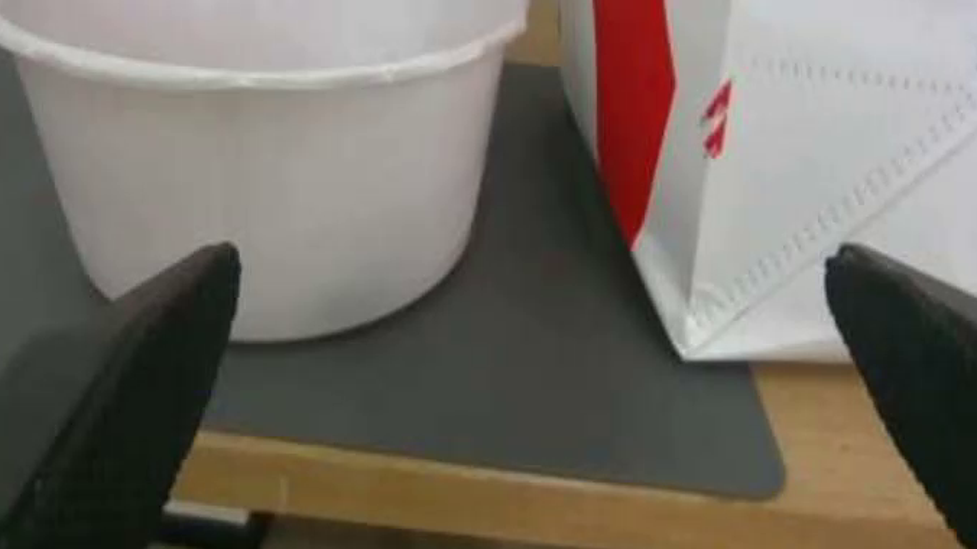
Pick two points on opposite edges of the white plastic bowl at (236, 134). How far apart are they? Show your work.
True size ≈ 17.0 cm
Edges: (38, 134), (489, 134)
Size in the image = 489 - 38 = 451 px
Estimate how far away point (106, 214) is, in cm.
25.5
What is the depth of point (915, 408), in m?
0.099
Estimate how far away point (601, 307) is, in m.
0.311
